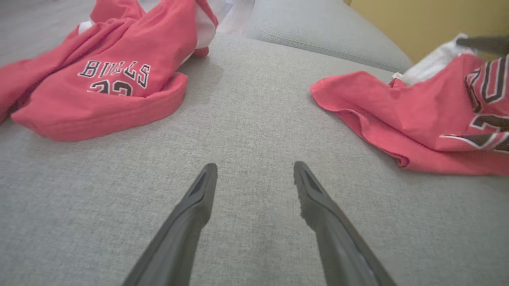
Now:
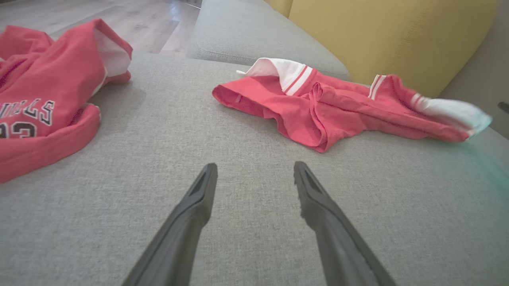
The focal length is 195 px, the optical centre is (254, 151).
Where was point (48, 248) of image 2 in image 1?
[144, 203]
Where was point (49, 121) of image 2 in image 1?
[145, 84]
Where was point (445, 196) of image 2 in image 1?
out of view
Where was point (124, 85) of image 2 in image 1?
[202, 59]
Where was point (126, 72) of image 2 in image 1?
[207, 46]
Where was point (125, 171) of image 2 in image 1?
[210, 141]
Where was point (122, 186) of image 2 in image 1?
[209, 155]
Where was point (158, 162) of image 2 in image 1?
[240, 137]
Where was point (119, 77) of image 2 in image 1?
[200, 51]
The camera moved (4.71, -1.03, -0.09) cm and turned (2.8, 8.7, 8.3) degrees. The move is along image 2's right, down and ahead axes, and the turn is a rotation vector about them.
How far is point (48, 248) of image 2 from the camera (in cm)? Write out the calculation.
In image 1: (144, 203)
Lens distortion: too large to triangulate
Depth ≈ 12.0 cm
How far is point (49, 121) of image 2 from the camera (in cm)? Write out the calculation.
In image 1: (145, 84)
Lens distortion: too large to triangulate
Depth ≈ 16.2 cm
